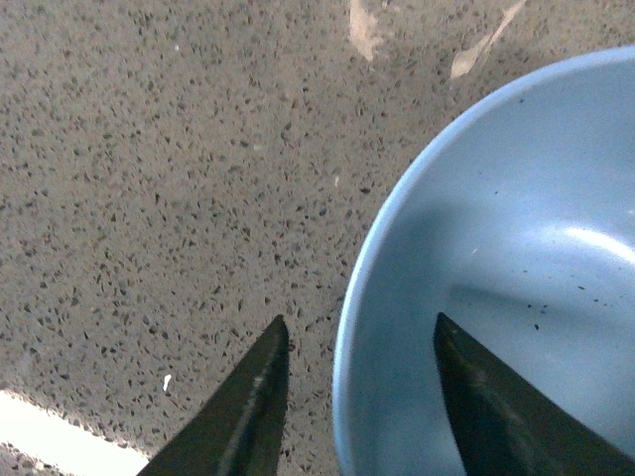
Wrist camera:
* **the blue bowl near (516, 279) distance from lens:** 12.4 centimetres
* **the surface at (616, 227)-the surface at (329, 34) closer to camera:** The surface at (616, 227)
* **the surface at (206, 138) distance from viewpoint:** 13.5 centimetres
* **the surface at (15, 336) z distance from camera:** 12.4 centimetres
